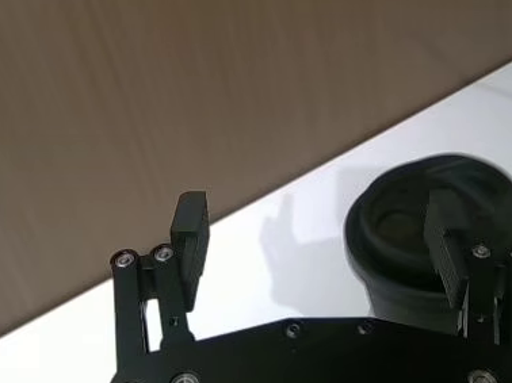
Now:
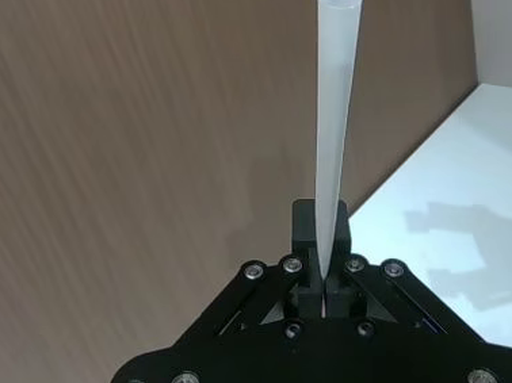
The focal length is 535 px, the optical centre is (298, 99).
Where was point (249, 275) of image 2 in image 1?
on the gripper
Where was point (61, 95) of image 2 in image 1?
out of view
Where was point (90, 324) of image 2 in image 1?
[271, 47]
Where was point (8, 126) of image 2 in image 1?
out of view
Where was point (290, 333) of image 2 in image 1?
on the gripper
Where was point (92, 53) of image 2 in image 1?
out of view
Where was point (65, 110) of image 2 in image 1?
out of view
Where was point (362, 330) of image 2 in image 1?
on the gripper
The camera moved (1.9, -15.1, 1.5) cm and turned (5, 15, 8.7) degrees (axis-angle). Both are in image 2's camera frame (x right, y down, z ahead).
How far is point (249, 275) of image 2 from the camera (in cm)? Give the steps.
In image 1: it moves with the camera, so can't triangulate
Estimated depth ≈ 15.0 cm
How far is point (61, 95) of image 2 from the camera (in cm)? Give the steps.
In image 1: out of view, so can't triangulate
Estimated depth ≈ 33.1 cm
